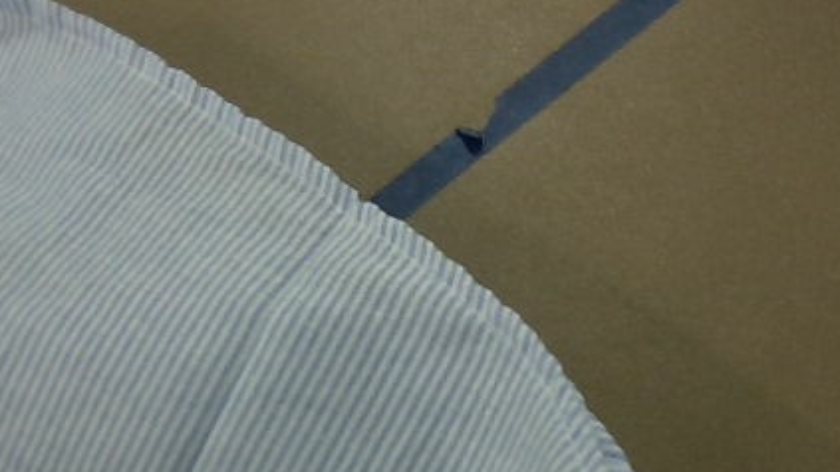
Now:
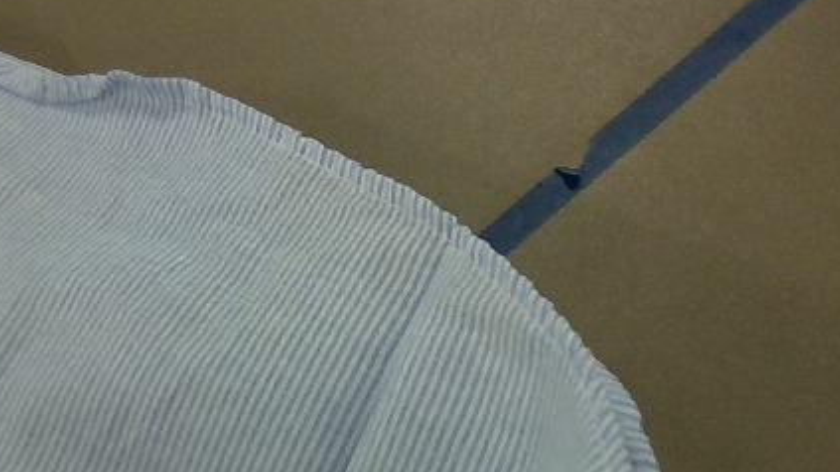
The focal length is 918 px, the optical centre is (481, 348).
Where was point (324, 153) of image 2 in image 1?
[197, 91]
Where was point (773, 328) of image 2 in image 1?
[690, 315]
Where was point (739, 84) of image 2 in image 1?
[663, 43]
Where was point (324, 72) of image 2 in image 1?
[201, 10]
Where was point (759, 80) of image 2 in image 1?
[685, 40]
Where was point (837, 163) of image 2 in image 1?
[766, 135]
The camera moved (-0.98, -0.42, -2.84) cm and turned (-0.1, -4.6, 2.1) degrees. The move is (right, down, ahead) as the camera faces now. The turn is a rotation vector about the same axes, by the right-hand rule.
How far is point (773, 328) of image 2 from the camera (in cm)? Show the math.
Same point in image 1: (690, 315)
Lens distortion: small
With the camera's turn undone = (690, 315) rotated by (0.1, 4.6, -2.1) degrees = (768, 303)
Parallax in y = 303 - 328 = -25 px
Pixels from centre = 303 - 348 = -45 px
Depth = (focal length * move down - pixels from centre * move ahead) / parallax = (918 * (-0.42) - (-45) * (-2.84)) / (-25) = (-385.56 - 127.8) / (-25) = -513.36 / (-25) = 20.5 cm
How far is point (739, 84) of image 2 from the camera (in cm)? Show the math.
Same point in image 1: (663, 43)
Lens distortion: small
With the camera's turn undone = (663, 43) rotated by (0.1, 4.6, -2.1) degrees = (729, 27)
Parallax in y = 27 - 84 = -57 px
Pixels from centre = 27 - 348 = -321 px
Depth = (focal length * move down - pixels from centre * move ahead) / parallax = (918 * (-0.42) - (-321) * (-2.84)) / (-57) = (-385.56 - 911.64) / (-57) = -1297.2 / (-57) = 22.8 cm
